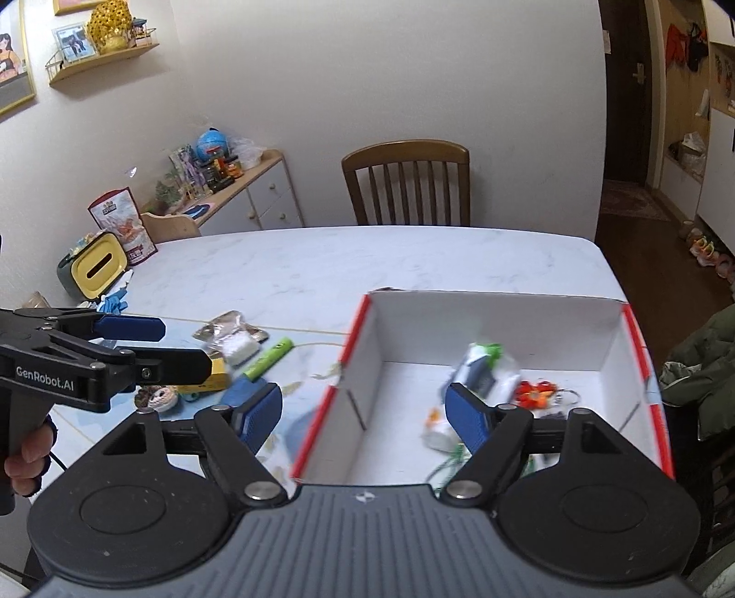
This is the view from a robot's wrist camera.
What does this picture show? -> It shows a room where black grippers with blue pads are in front of a table holding an open red-edged white box and assorted small items, with a wooden chair behind it.
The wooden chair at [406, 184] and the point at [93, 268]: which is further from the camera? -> That's the wooden chair.
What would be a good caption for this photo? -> Robot grippers face a cluttered table with a large open white box.
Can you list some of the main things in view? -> Table, white box, wooden chair, cabinet, wall shelf, robot grippers
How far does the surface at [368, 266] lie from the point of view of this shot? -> Around 0.595 m.
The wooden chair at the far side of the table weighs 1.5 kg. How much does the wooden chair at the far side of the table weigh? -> 1.5 kg
